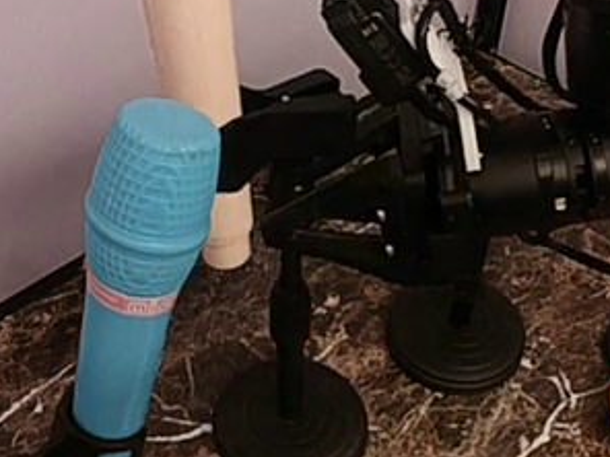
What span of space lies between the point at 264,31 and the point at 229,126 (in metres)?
0.40

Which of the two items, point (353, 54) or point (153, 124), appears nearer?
point (153, 124)

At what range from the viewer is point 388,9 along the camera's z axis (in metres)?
0.27

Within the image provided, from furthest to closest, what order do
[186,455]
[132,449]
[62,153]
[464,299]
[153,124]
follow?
[62,153] → [464,299] → [186,455] → [132,449] → [153,124]

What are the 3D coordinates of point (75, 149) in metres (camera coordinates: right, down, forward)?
(-0.193, -0.063, 0.571)

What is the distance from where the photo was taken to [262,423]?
0.48m

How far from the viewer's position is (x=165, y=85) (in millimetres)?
275

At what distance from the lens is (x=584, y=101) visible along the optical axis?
288 millimetres

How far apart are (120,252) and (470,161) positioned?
0.494 feet

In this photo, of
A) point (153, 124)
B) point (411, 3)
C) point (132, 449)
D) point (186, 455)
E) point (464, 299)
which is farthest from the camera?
point (464, 299)

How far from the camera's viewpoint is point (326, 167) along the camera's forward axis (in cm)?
32.4

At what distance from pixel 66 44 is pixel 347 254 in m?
0.32

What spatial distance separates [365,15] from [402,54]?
2.2cm

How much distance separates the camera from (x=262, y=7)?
642 mm

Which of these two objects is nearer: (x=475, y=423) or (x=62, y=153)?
(x=475, y=423)

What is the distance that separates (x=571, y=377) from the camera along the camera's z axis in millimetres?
524

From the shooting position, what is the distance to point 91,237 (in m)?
0.24

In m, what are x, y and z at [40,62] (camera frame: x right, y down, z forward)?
(-0.203, -0.121, 0.503)

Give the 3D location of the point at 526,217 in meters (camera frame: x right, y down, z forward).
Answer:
(0.099, -0.004, 0.308)

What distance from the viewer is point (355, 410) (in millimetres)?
494

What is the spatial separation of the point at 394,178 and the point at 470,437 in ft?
0.89

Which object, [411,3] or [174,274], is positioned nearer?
[174,274]

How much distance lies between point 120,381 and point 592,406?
38.1cm
